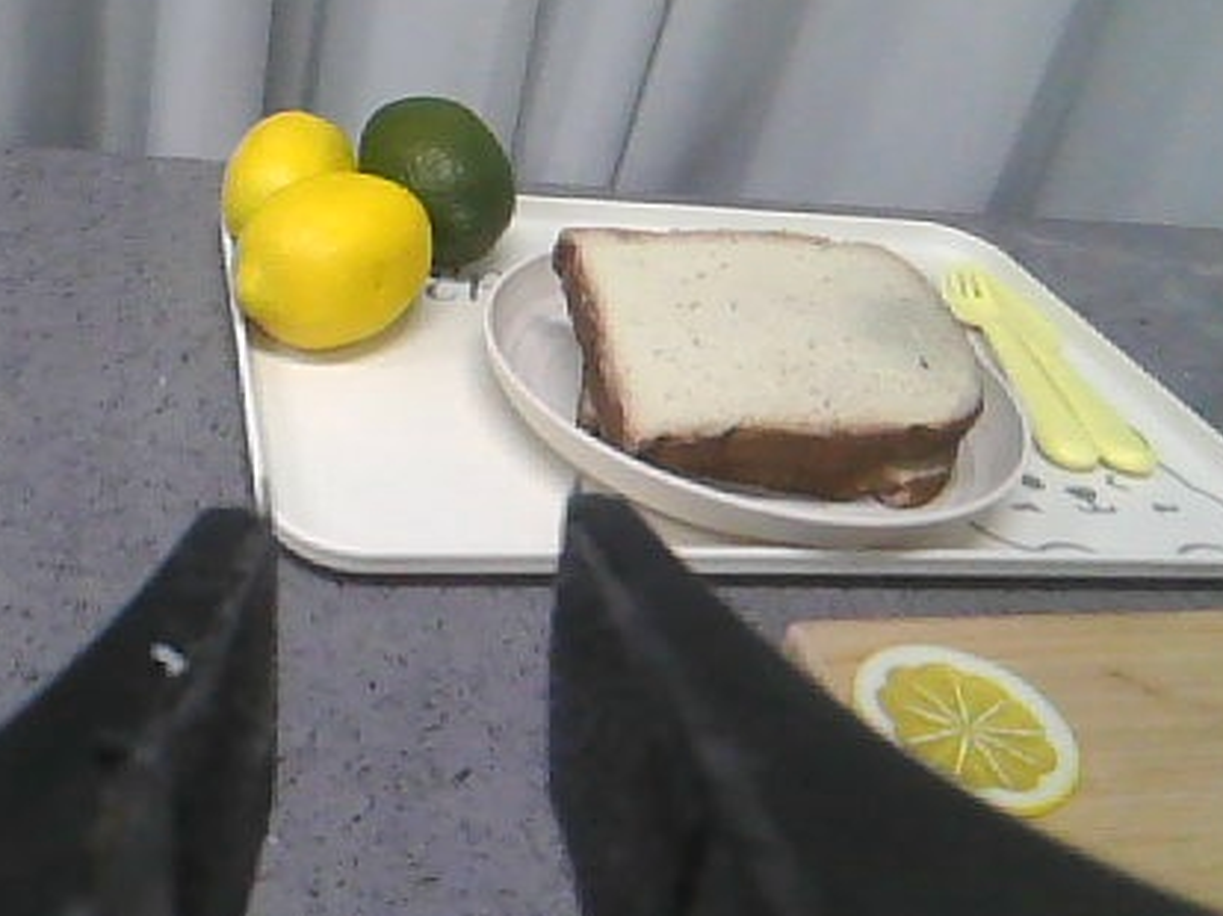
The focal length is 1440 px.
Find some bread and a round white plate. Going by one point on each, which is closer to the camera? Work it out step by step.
Bread: pixel (793, 364), depth ≈ 49.6 cm
Round white plate: pixel (530, 329), depth ≈ 57.7 cm
Comparison: 49.6 < 57.7
Closer to the camera: bread
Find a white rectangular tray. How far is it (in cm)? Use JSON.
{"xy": [397, 468], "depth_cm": 48.7}
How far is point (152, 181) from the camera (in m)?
0.67
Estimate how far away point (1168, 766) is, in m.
0.39
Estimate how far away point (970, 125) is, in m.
0.79
